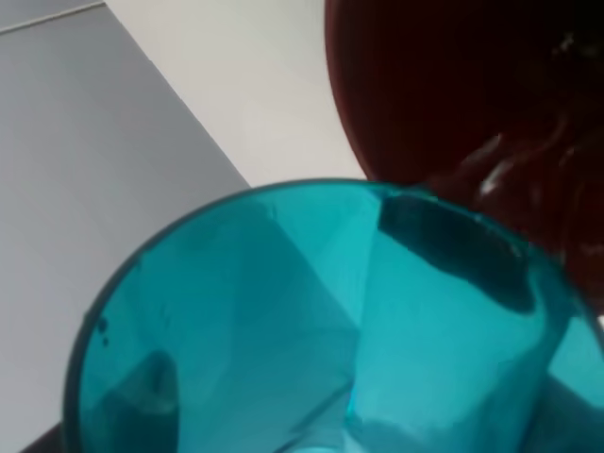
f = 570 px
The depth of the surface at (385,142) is 13.6 cm.
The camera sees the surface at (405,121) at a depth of 13.9 cm.
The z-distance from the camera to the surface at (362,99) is 13.0 cm.
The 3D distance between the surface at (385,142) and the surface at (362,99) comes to 1.2 cm.
